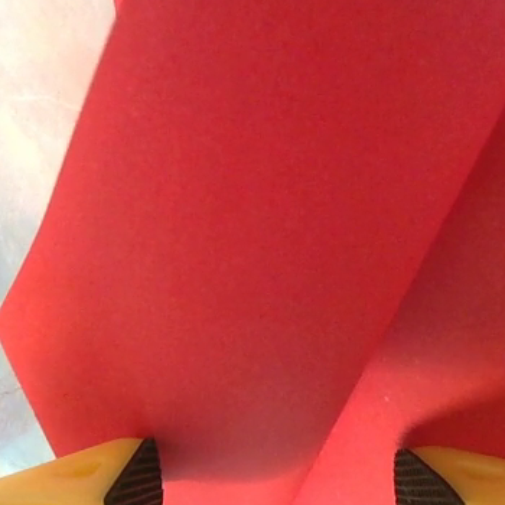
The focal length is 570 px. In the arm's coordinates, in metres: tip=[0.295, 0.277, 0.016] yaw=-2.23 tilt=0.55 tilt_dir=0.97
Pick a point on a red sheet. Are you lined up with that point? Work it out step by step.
Red sheet: pixel (243, 292)
Where the gripper would land: (285, 465)
Gap right in the picture ~ -0.007 m
Gap up in the picture ~ 0.033 m
Picture right, in the arm's axes = (cos(yaw), sin(yaw)) = (cos(-2.23), sin(-2.23)) = (-0.612, -0.790)
Picture up, in the arm's axes = (-sin(yaw), cos(yaw)) = (0.790, -0.612)
Move = gap right * picture right + gap up * picture up = -0.007 * (-0.612, -0.790) + 0.033 * (0.790, -0.612) = (0.030, -0.015) m
Target = tip + move = (0.295, 0.277) + (0.030, -0.015) = (0.325, 0.262) m
Length of the move = sqrt(0.030**2 + (-0.015)**2) = 0.034 m
Lined up (within 0.02 m)? 0.034 >= 0.02, so no
